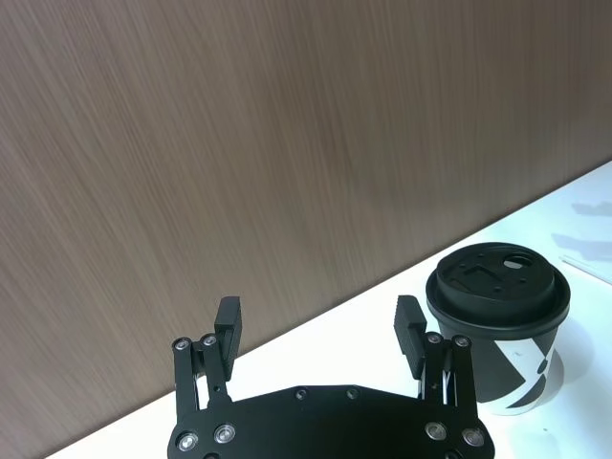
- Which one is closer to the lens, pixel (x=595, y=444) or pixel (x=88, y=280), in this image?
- pixel (x=595, y=444)
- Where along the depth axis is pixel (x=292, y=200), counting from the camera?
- 0.378 m
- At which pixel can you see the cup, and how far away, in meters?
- (x=497, y=326), 0.225 m
